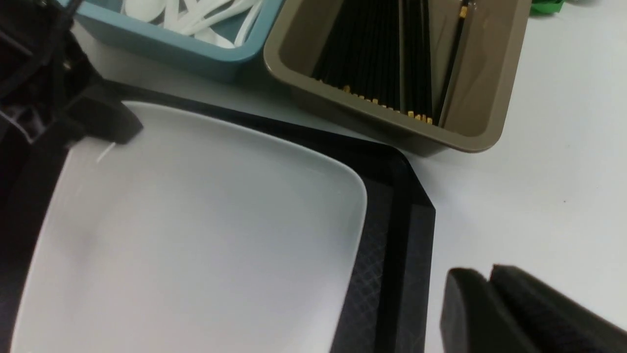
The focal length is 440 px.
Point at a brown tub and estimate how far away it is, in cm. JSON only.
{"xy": [489, 132], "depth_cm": 40.5}
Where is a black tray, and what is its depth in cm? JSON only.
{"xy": [392, 255], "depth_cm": 43.7}
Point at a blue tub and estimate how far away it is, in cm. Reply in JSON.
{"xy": [172, 49], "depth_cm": 41.9}
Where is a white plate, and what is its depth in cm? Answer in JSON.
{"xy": [196, 236], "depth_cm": 40.3}
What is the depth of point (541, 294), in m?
0.092
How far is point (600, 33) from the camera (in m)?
0.599
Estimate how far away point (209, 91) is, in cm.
49.1
